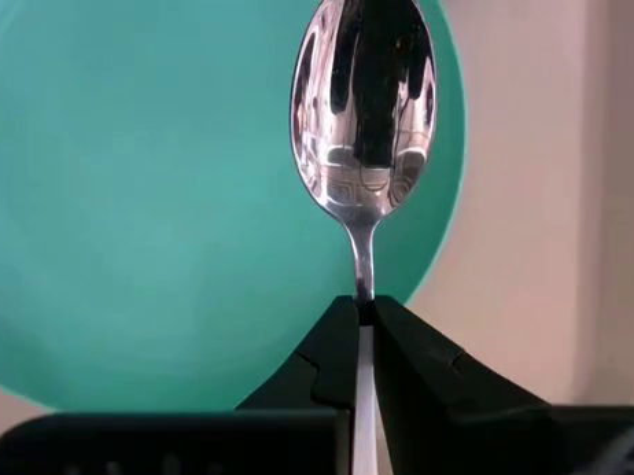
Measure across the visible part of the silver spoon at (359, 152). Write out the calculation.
Real size: about 3.0 cm
Edges: (294, 152), (428, 152)
Size in the image = 428 - 294 = 134 px
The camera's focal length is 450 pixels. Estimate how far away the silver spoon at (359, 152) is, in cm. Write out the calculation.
Distance from the camera = focal length * real size / size in the image = 450 * 3.0 / 134 = 10.1 cm
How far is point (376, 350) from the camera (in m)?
0.09
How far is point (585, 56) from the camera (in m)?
0.24
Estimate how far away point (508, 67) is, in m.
0.23
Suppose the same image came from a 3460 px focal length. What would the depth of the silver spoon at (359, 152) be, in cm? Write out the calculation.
Distance from the camera = focal length * real size / size in the image = 3460 * 3.0 / 134 = 77.5 cm
